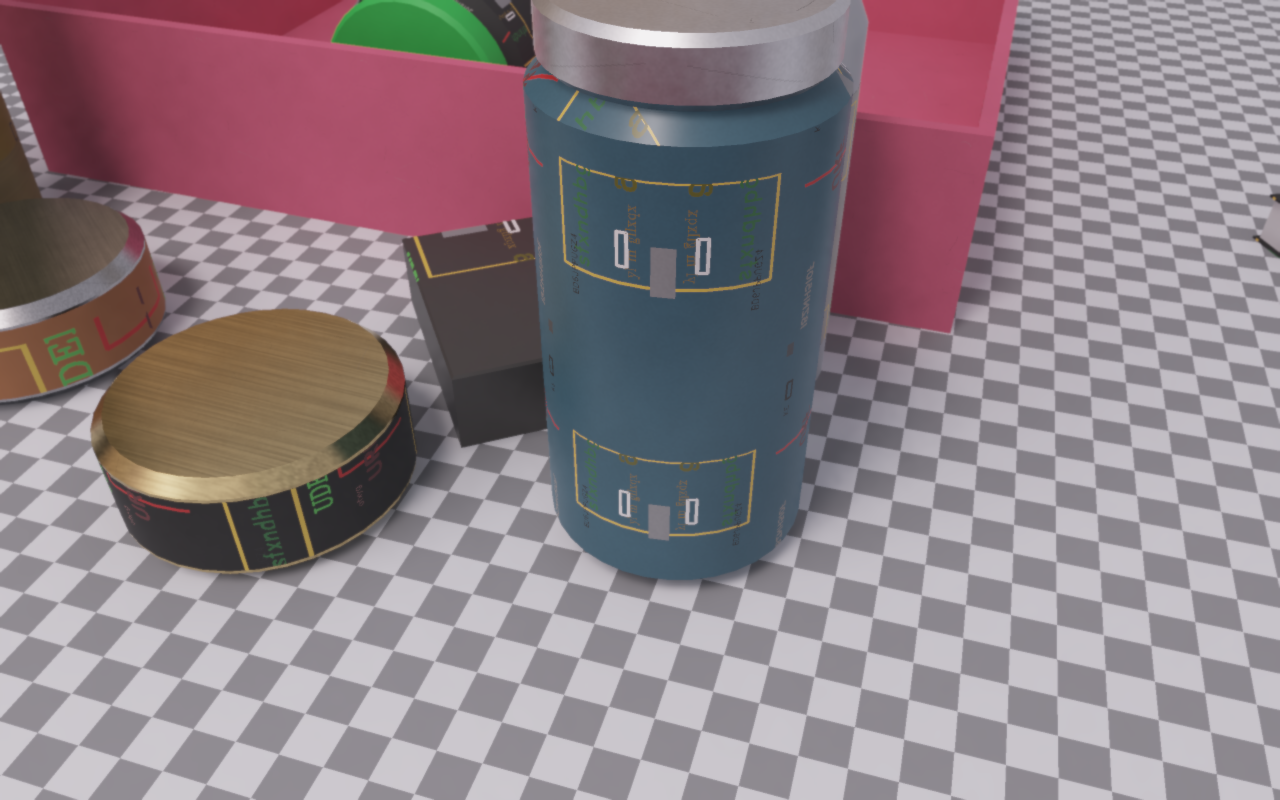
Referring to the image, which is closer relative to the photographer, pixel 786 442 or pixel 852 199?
pixel 786 442

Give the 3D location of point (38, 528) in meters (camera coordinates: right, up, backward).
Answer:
(-0.171, -0.037, -0.299)

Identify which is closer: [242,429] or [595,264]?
[595,264]

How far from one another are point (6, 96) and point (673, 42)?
49.3 cm

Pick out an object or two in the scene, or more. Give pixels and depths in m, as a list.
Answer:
- jar (683,266): 0.217 m

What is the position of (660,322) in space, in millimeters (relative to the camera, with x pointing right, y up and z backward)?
(4, 17, -226)

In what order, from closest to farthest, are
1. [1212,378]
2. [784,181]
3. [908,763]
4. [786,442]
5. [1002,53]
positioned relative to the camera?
[784,181] → [908,763] → [786,442] → [1212,378] → [1002,53]

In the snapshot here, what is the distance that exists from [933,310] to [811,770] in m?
0.188

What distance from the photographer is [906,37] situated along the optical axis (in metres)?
0.603

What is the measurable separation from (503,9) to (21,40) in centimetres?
20.2

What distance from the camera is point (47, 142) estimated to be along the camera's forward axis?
1.527 feet

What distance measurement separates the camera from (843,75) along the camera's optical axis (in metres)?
0.222

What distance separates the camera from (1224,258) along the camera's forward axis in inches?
16.39

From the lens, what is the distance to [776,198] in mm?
212

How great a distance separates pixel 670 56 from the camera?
19.3 cm

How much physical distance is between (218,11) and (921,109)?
0.367 metres

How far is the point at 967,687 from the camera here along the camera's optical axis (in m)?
0.257

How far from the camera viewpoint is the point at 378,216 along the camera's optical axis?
1.407 feet
